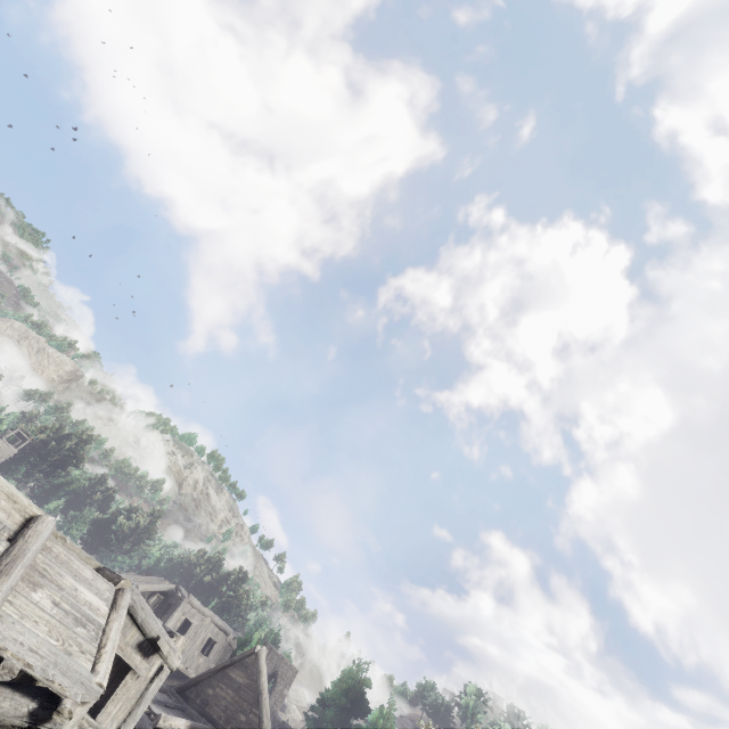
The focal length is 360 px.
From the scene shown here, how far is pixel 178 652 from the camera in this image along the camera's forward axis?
9.34m

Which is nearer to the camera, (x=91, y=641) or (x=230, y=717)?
(x=91, y=641)

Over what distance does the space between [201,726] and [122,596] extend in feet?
36.5

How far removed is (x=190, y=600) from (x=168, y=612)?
1.48m

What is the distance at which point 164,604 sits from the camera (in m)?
25.5

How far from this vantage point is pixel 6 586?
19.4 feet

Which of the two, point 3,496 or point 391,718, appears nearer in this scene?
point 3,496

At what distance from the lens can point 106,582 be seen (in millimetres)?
8484

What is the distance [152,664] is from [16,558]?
15.3 ft

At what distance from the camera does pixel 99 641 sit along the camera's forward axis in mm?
7168

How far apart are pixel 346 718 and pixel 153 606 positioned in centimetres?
2132

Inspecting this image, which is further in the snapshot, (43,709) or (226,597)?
(226,597)

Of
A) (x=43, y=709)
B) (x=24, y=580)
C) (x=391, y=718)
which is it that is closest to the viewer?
(x=43, y=709)

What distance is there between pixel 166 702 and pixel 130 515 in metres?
52.8

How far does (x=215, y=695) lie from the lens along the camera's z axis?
54.0 feet

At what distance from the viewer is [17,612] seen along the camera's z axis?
6203 mm

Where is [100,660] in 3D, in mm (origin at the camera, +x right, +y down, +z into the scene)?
(-4962, 5563, 6859)

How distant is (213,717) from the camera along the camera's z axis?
15.6 m

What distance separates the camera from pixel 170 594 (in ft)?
85.4

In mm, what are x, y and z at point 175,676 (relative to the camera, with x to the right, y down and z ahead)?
(-12914, 21340, 24969)

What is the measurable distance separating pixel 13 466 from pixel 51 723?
294 ft

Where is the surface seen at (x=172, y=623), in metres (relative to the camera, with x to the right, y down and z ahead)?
(-12.56, 16.96, 23.86)

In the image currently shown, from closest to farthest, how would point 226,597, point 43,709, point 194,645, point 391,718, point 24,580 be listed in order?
point 43,709
point 24,580
point 194,645
point 391,718
point 226,597
